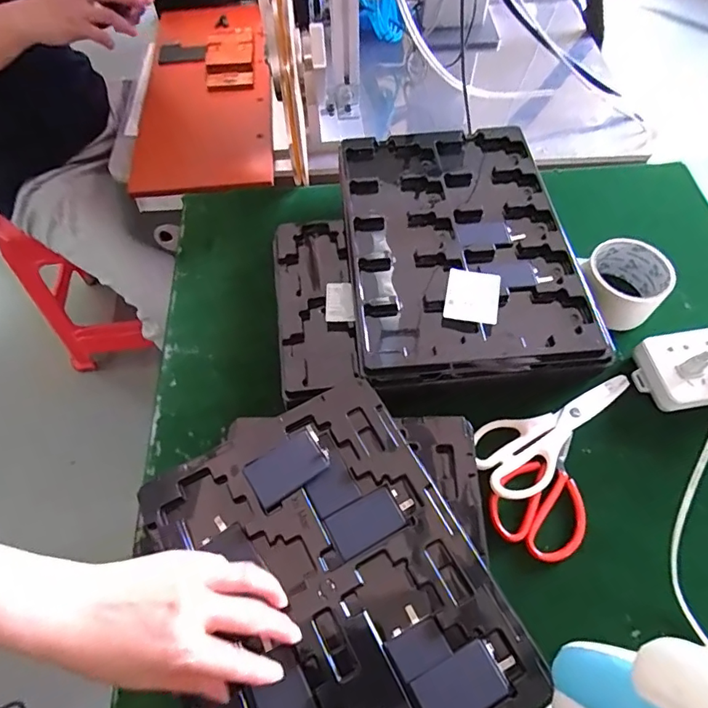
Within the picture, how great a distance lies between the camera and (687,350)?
1.658 ft

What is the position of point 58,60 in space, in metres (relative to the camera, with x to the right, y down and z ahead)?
(-0.487, -0.483, 0.808)

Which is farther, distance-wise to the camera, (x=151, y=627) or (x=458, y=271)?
(x=458, y=271)

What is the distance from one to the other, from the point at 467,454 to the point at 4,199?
3.481 feet

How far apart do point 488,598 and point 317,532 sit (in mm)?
138

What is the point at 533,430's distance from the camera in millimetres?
488

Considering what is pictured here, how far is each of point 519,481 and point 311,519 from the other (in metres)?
0.20

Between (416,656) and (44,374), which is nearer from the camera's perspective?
(416,656)

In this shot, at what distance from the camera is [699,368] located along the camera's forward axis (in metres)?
0.49

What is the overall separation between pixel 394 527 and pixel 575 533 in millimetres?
173

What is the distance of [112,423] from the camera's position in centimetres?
211.6

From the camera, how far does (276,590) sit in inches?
13.23

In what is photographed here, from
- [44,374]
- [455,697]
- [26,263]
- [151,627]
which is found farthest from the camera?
[44,374]

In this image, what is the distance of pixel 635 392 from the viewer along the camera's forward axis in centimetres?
52.2

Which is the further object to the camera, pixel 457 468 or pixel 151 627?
pixel 457 468

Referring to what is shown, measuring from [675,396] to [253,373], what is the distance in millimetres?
430

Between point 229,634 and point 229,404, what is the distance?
0.796ft

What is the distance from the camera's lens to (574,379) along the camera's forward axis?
0.51 m

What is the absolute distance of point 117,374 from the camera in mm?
2116

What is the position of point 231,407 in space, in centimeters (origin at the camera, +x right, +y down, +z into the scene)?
(-12.8, 5.6, 51.1)

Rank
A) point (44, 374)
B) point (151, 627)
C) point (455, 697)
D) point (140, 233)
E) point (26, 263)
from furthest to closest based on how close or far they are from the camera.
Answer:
1. point (44, 374)
2. point (26, 263)
3. point (140, 233)
4. point (455, 697)
5. point (151, 627)

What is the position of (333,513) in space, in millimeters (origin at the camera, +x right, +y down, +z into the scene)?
(-17, 131, 401)

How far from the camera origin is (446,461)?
1.420 ft
